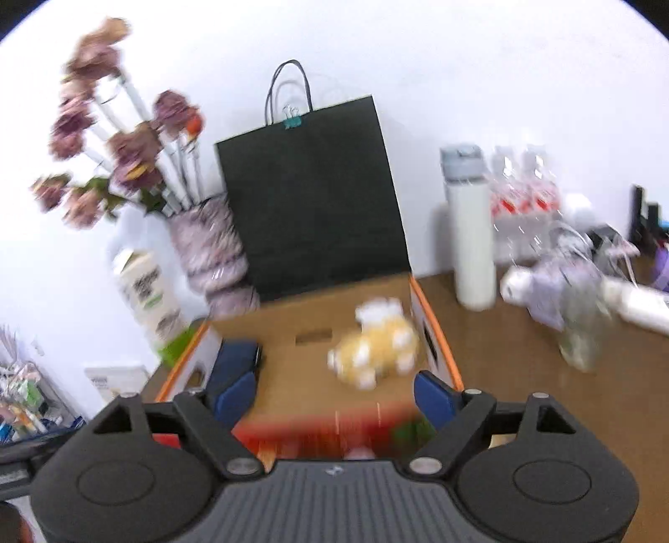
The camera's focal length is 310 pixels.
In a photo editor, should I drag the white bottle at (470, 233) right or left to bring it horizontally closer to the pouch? left
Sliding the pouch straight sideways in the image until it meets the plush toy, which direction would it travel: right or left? right
